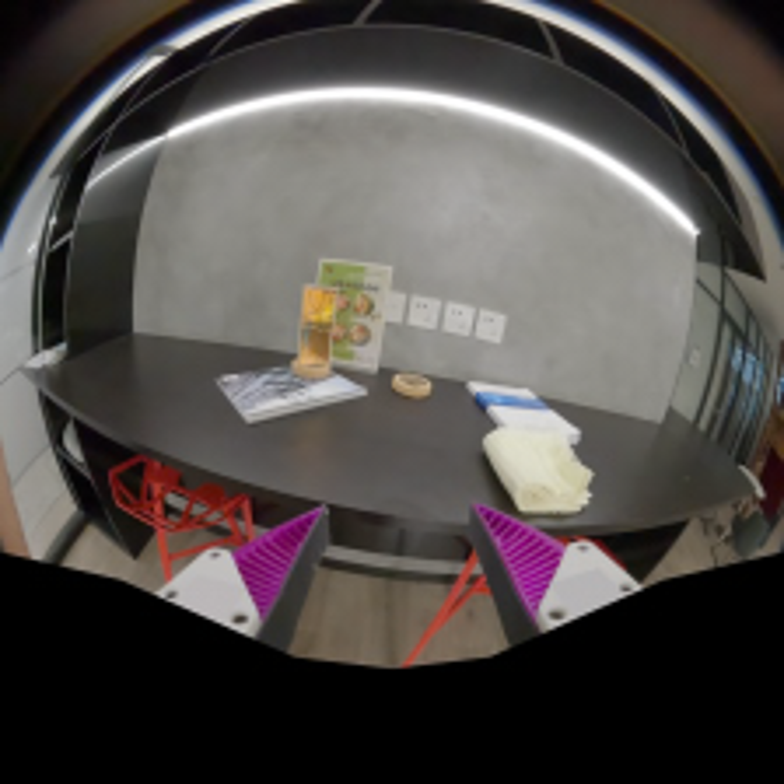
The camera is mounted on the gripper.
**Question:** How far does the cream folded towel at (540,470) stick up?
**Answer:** about 0.055 metres

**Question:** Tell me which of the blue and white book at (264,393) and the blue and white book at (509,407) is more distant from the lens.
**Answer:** the blue and white book at (509,407)

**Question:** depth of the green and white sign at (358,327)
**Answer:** about 0.852 metres

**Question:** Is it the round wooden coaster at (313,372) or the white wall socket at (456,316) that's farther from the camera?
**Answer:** the white wall socket

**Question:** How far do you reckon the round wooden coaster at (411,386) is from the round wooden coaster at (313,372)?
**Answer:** about 0.245 metres

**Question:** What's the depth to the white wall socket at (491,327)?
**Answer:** about 0.878 metres

